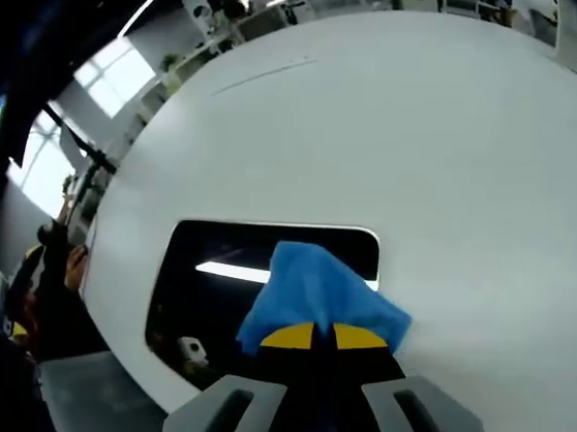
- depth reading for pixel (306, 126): 24.1 centimeters
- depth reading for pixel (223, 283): 17.4 centimeters
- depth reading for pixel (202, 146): 33.0 centimeters
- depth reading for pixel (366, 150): 18.9 centimeters
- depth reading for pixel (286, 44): 50.6 centimeters
